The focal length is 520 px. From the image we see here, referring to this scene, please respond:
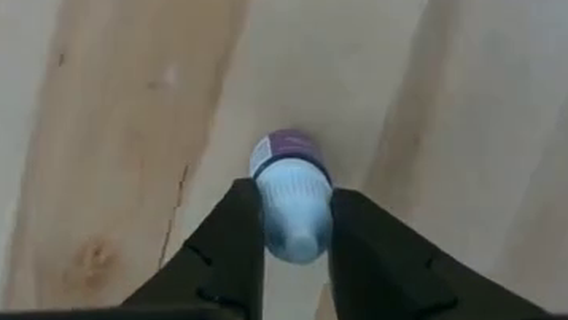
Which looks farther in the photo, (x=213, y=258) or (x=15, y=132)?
(x=15, y=132)

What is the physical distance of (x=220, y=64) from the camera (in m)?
0.127

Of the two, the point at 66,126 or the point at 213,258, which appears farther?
the point at 66,126

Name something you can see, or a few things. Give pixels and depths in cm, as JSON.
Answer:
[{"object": "small purple-banded bottle", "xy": [295, 190], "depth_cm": 10.4}]

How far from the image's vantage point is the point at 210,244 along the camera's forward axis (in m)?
0.076

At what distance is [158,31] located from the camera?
0.122 metres

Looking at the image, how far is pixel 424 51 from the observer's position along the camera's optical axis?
132 mm

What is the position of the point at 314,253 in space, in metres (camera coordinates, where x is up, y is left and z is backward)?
(-0.018, -0.006, -0.101)

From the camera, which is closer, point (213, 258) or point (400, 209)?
point (213, 258)

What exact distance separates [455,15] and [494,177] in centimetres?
4.6

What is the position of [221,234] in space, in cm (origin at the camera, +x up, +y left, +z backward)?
(-1.1, 1.0, -7.9)

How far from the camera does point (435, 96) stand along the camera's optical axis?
5.36 inches

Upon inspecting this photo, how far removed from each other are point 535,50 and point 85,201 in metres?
0.124

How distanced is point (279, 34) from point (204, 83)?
0.073 feet

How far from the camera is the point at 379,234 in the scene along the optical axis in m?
0.082

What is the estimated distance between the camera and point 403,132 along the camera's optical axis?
138 millimetres

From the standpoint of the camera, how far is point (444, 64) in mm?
134

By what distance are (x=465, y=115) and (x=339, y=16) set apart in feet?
0.142
